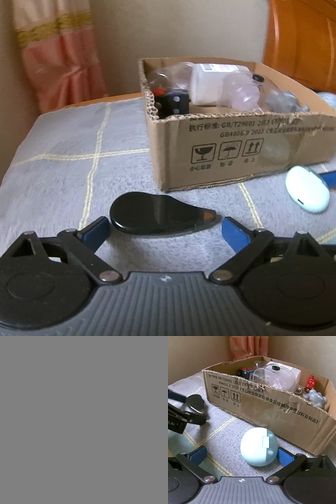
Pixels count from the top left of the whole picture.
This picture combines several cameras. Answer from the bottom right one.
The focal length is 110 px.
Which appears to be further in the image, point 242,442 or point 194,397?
point 194,397

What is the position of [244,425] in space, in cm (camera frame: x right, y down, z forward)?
(-1.3, 1.0, 19.1)

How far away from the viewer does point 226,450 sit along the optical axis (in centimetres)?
15.2

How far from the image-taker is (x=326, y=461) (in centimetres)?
7.3

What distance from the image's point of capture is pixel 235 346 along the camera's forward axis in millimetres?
582

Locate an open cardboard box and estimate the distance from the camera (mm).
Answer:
(274, 408), 147 mm

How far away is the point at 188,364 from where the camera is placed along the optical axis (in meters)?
0.486

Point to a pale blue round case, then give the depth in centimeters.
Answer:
(258, 446), 11.4 centimeters

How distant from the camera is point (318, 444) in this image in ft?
0.442

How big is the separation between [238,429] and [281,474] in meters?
0.131

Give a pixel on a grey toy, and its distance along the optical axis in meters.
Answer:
[314,398], 0.182 meters

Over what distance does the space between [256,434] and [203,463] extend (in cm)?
8.5

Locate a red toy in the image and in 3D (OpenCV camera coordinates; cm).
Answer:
(311, 382), at (16.8, -10.4, 26.2)

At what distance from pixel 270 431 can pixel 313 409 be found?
60mm

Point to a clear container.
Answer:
(273, 378)

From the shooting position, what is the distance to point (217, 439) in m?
0.165

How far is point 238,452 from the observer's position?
0.501 ft

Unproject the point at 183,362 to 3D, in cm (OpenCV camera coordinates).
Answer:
(-37.0, -32.5, 45.2)

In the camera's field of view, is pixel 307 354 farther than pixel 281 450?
Yes

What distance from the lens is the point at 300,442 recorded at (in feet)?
0.504

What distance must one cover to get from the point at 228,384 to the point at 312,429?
0.463 ft
